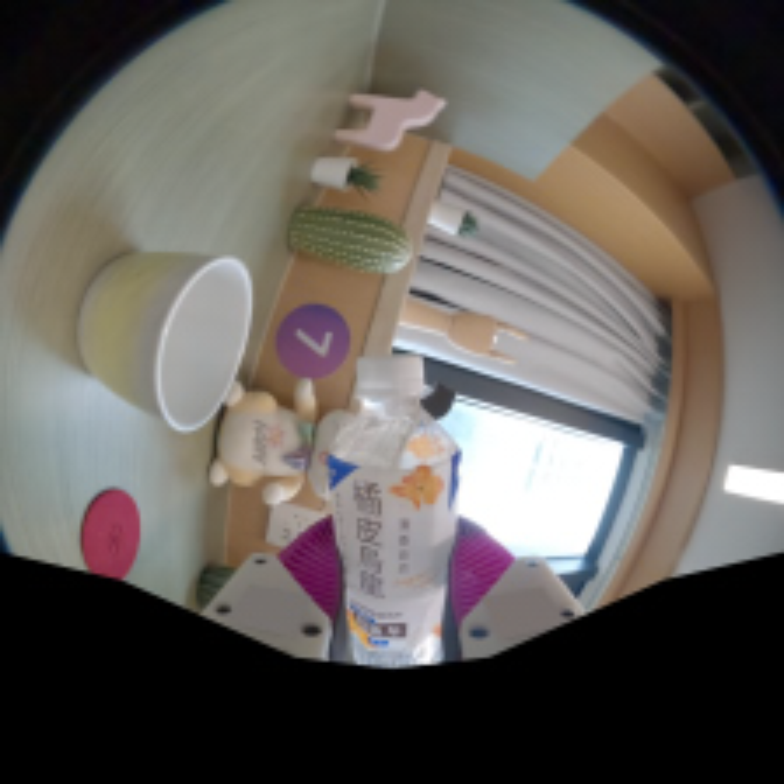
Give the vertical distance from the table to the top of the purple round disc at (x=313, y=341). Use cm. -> 12.1
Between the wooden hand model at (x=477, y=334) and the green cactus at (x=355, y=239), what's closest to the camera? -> green cactus
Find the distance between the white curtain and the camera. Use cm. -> 88.0
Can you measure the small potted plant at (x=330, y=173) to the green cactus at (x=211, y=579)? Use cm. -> 63.0
